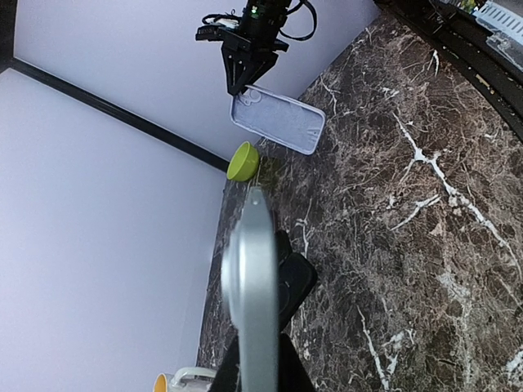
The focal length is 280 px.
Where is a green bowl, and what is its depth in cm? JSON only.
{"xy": [243, 165], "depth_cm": 69.9}
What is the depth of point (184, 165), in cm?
92.5
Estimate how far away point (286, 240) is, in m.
0.477
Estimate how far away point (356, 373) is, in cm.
24.8
